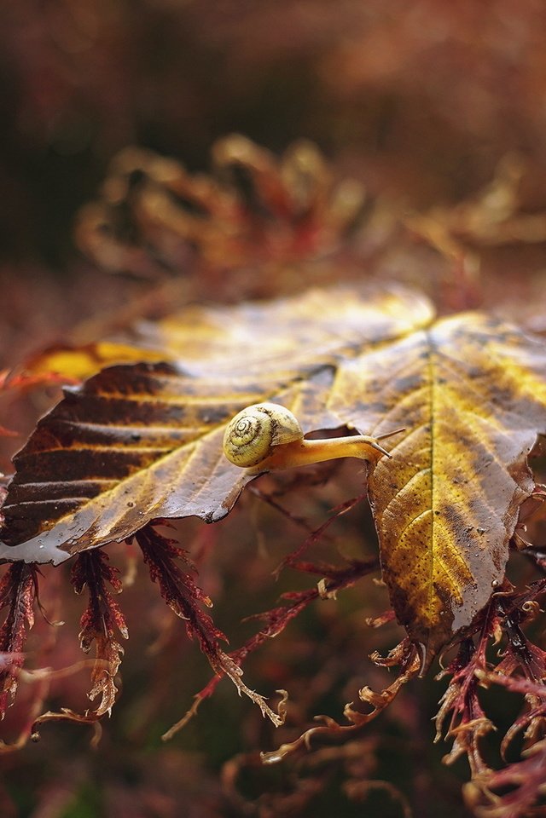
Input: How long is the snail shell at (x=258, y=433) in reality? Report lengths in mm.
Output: ~13 millimeters
